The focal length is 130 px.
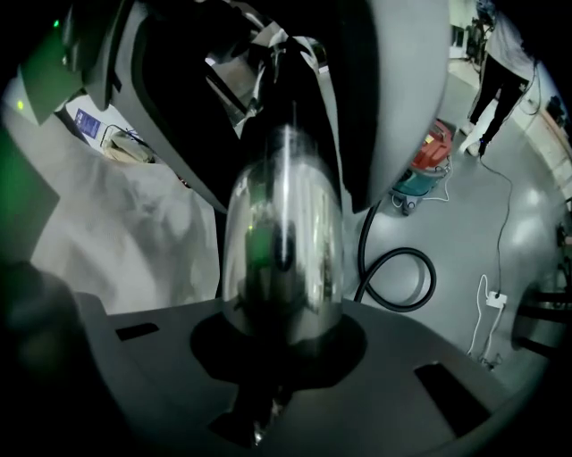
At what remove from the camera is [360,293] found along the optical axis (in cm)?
65.1

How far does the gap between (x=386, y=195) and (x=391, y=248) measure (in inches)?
13.73

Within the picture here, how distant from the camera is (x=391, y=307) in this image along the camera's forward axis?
0.567m

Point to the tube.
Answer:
[286, 242]

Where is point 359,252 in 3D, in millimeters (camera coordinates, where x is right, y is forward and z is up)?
(442, 700, -169)

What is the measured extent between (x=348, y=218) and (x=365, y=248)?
0.734 feet

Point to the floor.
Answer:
(420, 295)

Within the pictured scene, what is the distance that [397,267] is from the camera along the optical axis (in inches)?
24.67

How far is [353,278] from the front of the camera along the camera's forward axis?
2.360 ft

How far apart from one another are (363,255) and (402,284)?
0.301 metres

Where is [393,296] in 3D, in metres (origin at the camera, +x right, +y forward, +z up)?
(0.639, 0.587, -0.426)

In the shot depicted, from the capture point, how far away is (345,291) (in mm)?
712

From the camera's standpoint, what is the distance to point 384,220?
0.731 m

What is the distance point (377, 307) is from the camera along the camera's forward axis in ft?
1.994

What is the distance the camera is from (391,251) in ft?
2.111

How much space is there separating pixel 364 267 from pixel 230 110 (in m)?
2.664
